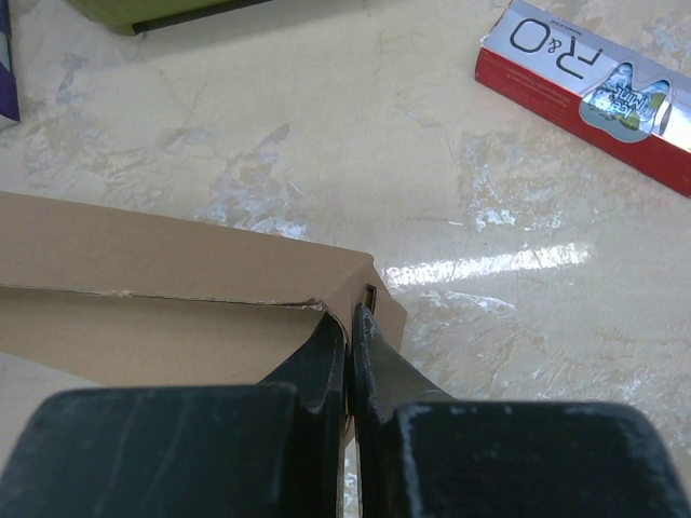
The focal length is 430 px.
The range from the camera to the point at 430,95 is 0.352 meters.
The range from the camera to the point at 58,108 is 0.422 meters.
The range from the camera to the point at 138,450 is 0.031 meters.
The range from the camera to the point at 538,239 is 0.317 meters.
